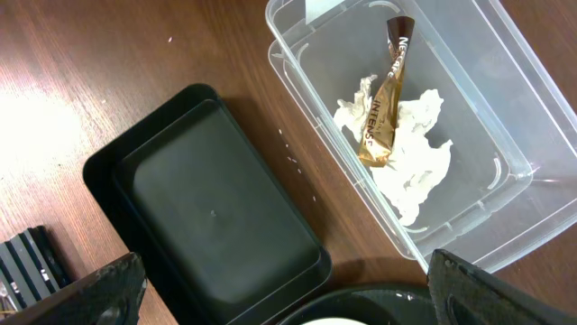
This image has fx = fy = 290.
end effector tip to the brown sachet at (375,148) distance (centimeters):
26.2
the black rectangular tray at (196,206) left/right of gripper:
left
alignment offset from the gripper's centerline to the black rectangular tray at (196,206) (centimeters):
left by 11.6, down by 13.9
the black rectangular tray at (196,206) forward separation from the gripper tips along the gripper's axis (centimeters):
23.7
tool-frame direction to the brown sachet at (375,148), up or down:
down
